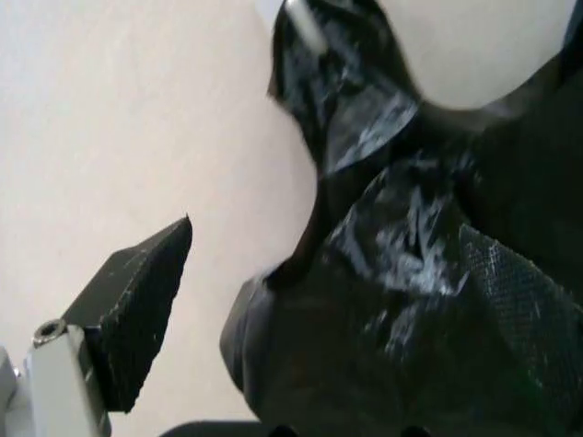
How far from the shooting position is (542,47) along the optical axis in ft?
0.431

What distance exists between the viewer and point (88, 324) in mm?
68

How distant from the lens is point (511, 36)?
5.19 inches

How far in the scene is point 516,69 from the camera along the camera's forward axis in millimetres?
136

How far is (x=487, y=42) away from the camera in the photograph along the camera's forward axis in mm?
134

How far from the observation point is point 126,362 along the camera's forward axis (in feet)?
0.244

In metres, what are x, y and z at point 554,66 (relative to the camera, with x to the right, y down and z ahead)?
(0.118, -0.051, 0.134)

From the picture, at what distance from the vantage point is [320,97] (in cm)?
13.8

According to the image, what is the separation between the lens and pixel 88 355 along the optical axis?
68 mm

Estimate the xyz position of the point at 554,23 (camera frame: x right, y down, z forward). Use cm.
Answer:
(11.1, -6.2, 12.7)

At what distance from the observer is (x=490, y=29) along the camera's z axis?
133mm
